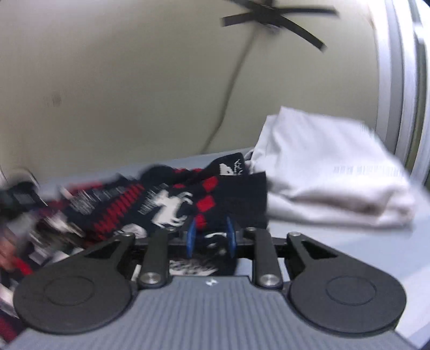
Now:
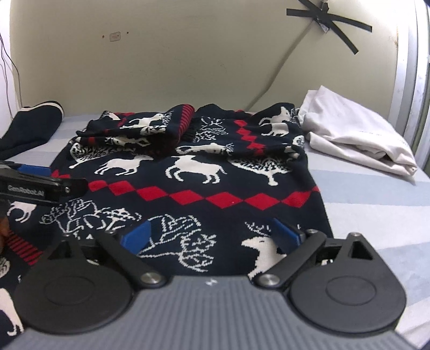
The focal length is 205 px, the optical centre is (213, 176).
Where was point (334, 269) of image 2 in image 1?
on the gripper
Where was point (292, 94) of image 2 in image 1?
[250, 124]
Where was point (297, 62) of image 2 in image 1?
[250, 82]
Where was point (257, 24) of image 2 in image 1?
[190, 48]
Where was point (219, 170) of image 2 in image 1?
hidden
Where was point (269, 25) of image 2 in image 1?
[204, 46]
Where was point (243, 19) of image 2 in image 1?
[173, 48]
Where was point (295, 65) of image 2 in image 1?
[248, 85]
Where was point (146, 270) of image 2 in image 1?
on the gripper
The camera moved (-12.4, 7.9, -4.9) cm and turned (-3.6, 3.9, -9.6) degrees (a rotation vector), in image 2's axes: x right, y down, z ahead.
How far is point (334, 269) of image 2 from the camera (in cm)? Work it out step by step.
In image 1: it moves with the camera, so can't triangulate
Estimated depth ≈ 5.7 cm
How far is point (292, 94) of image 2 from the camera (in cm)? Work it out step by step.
In image 1: (250, 124)
Lens distortion: too large to triangulate
Estimated depth ≈ 45.0 cm
